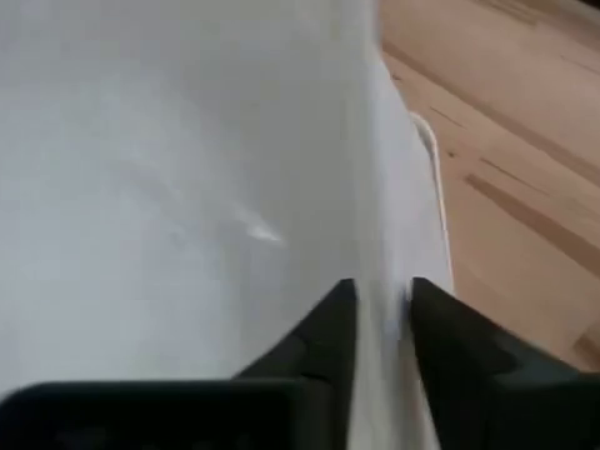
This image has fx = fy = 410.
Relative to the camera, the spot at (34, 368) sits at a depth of 245 mm.
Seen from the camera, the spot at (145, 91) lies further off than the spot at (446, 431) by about 194 mm.
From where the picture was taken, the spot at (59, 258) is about 256 mm away.
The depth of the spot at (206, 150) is 259 mm.
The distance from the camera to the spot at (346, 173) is 235 mm.
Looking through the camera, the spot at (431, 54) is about 284 mm away.
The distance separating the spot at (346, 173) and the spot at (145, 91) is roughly 140 mm.
